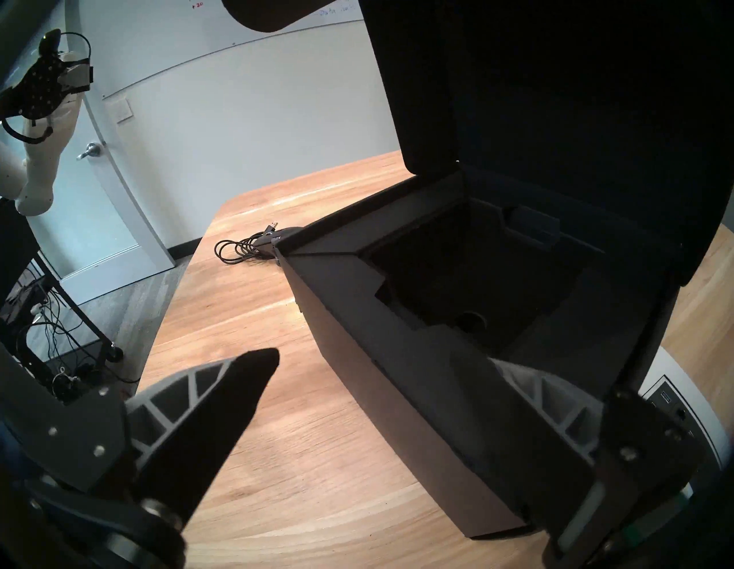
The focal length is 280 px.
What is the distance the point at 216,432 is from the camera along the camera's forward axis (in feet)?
0.230

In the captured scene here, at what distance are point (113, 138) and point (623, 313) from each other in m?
2.360

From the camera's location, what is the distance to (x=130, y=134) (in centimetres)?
148.4

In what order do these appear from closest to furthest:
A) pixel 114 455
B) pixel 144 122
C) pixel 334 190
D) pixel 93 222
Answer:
1. pixel 114 455
2. pixel 334 190
3. pixel 144 122
4. pixel 93 222

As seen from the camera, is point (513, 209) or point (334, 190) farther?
point (334, 190)

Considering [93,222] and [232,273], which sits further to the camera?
[93,222]

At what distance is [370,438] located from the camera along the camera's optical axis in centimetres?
23.7

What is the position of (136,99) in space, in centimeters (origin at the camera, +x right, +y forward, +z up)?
(-138.1, 137.8, 107.8)

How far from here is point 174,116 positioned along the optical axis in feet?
4.994

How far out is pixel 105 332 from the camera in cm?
156.3

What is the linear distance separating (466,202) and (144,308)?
2.129 metres

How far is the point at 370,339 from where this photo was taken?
14.3cm

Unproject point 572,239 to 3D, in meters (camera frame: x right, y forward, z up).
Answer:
(0.150, 0.183, 0.027)

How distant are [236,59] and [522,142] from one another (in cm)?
192.8

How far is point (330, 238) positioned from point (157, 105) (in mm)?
2012

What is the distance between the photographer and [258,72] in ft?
5.022

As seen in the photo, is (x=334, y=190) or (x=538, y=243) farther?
(x=334, y=190)

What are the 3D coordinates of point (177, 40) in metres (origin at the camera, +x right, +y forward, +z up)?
(-1.075, 1.265, 1.365)

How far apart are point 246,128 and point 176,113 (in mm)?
446

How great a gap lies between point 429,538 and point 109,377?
1709 mm

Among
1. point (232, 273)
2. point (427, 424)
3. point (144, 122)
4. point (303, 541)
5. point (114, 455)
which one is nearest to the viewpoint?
point (114, 455)

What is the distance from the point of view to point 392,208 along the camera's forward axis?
24.1 centimetres

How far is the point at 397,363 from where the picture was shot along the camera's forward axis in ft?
0.429
